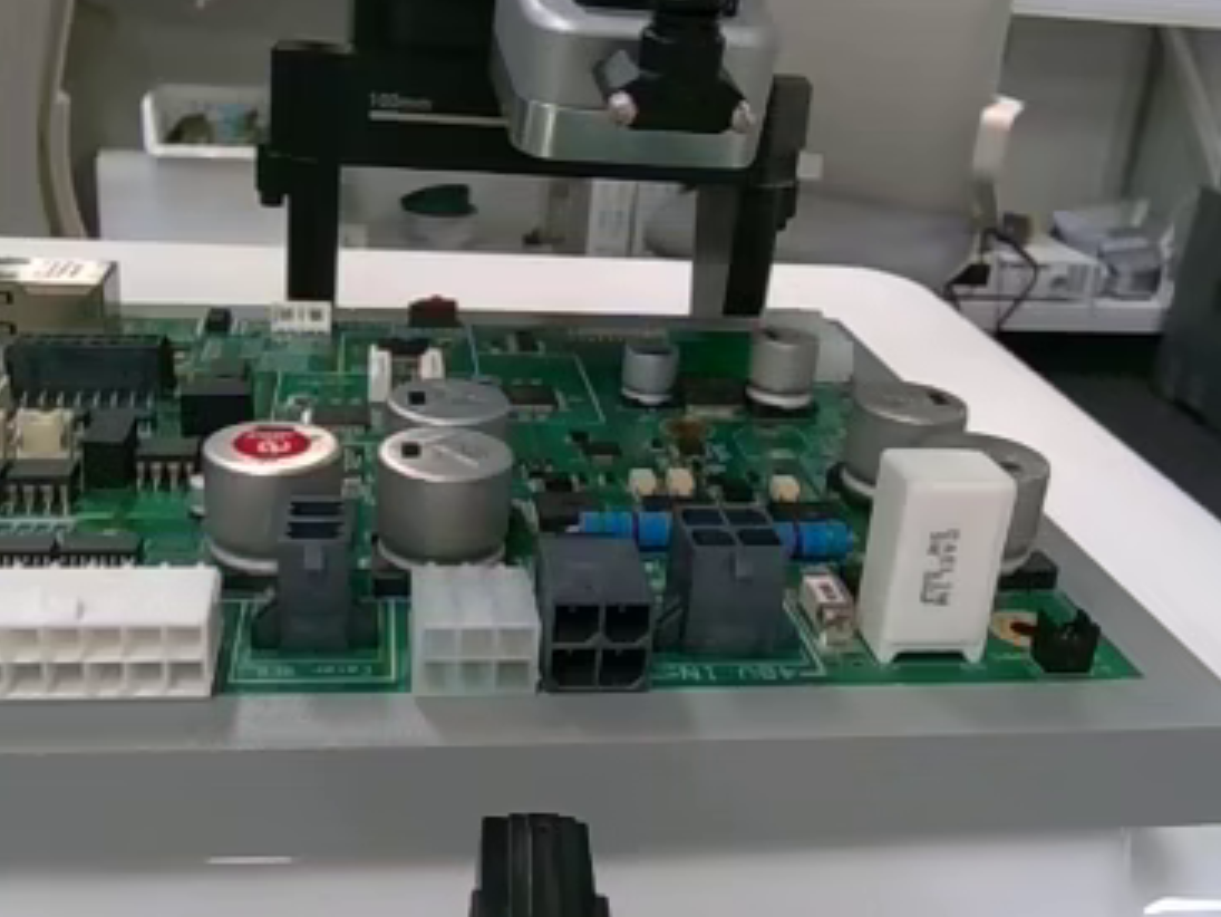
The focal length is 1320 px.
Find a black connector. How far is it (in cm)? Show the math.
Location: (607, 607)
Edge pixels: (593, 537), (593, 691)
Size in the image = 691 - 537 = 154 px
Actual size ≈ 1.9 cm
Distance = focal length * actual size / size in the image = 1320 * 1.9 / 154 = 16.3 cm
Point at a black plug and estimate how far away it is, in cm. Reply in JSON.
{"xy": [536, 915], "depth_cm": 11.8}
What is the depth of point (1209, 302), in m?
2.69
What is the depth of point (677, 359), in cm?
24.5
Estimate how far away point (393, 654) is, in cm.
16.3
